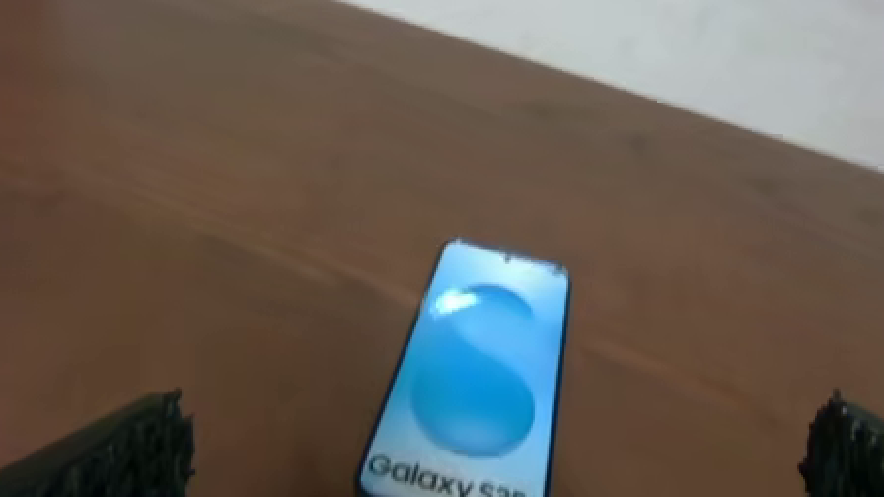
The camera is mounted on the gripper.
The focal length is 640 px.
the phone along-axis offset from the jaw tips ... 14.9 centimetres.
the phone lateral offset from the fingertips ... Left by 1.3 centimetres.
